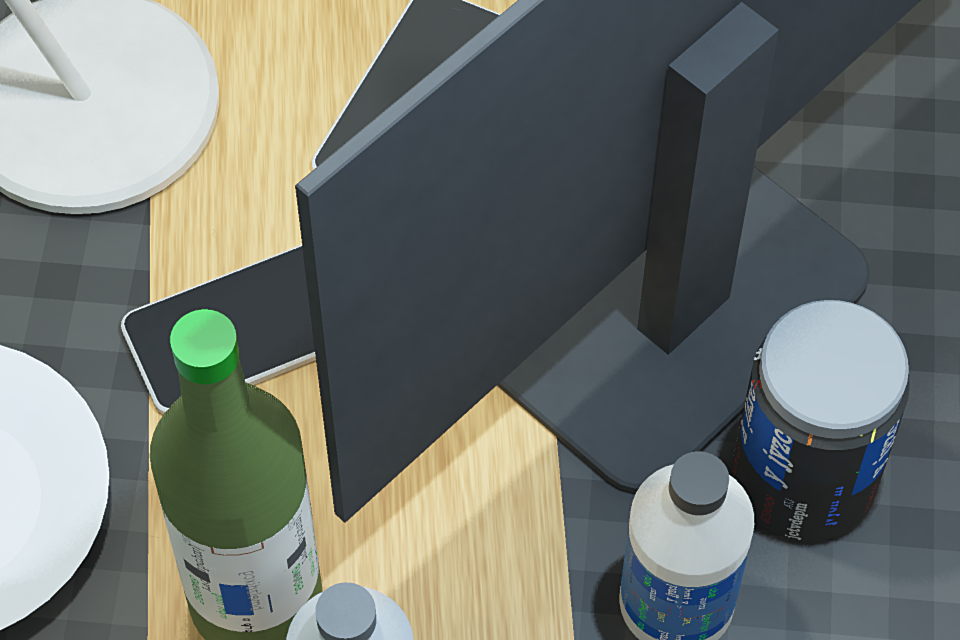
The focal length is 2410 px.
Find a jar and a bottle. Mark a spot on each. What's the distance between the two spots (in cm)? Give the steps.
Jar: at (820, 419), depth ≈ 126.1 cm
Bottle: at (685, 551), depth ≈ 124.6 cm
Difference in the image plane ≈ 9.9 cm
Depth difference = 126.1 − 124.6 = 1.5 cm
Distance = √(difference in the image plane² + depth difference²) = √(9.9² + 1.5²) = 10.0 cm
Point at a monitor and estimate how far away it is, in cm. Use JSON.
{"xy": [562, 211], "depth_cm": 122.7}
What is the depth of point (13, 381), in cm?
141.5
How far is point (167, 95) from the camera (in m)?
1.512
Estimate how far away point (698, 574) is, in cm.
125.2
